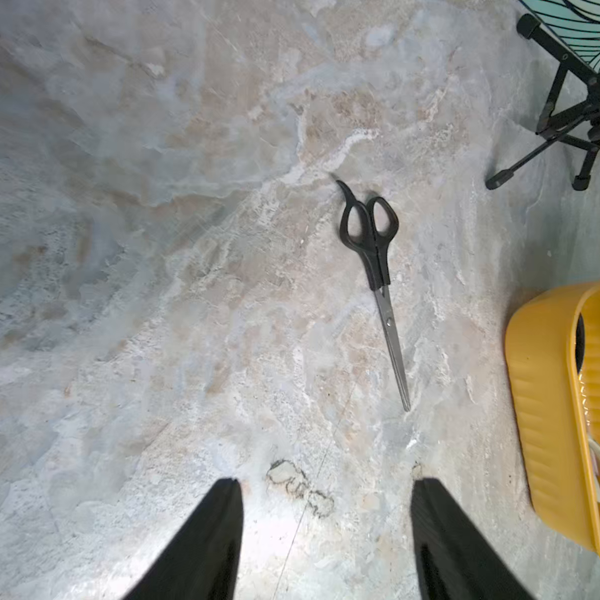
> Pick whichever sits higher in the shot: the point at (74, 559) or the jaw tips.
The jaw tips
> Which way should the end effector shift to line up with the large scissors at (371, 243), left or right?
Right
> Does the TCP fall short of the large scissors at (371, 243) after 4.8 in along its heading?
Yes
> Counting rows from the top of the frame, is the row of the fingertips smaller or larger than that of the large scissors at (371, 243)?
Larger
